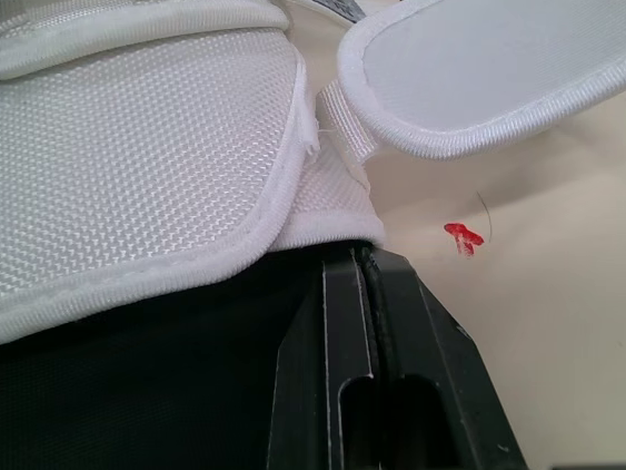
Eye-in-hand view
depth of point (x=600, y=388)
9.4 centimeters
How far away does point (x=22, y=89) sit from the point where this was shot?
9.0 centimeters
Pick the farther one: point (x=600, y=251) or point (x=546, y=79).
Point (x=600, y=251)
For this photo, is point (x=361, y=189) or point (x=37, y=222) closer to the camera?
Point (x=37, y=222)
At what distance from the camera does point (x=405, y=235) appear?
12.3 centimeters
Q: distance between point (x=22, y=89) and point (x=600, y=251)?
14.9 centimeters
